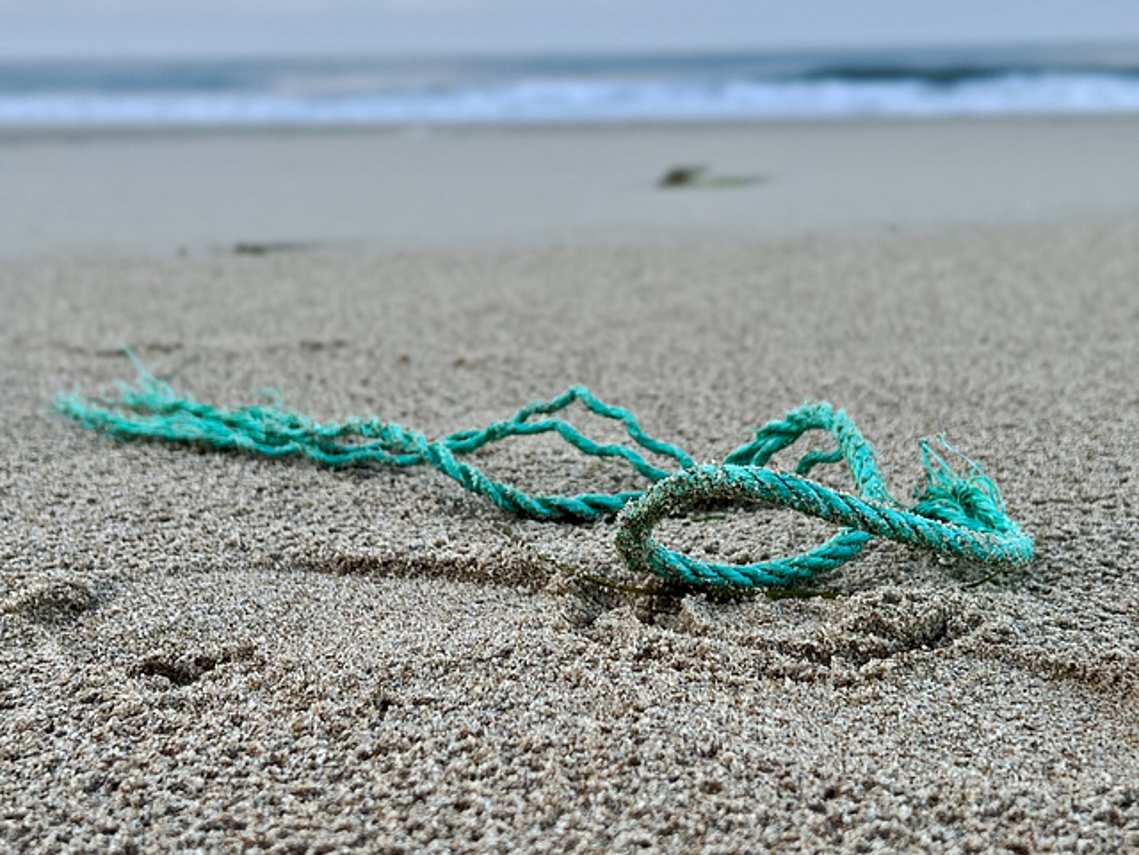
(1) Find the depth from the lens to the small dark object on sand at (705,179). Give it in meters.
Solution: 1.687
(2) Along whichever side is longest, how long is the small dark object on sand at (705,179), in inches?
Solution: 3.9
